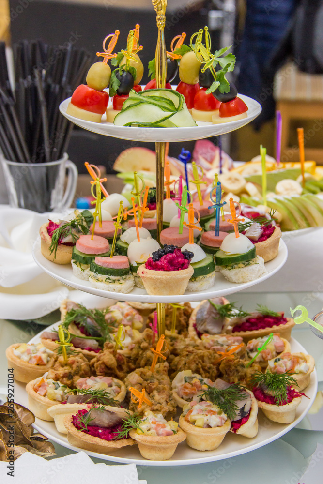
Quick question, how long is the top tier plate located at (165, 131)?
15.5 cm.
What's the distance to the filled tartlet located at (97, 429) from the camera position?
63.4 cm.
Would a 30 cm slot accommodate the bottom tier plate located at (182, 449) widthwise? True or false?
True.
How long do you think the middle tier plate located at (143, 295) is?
20.5 cm.
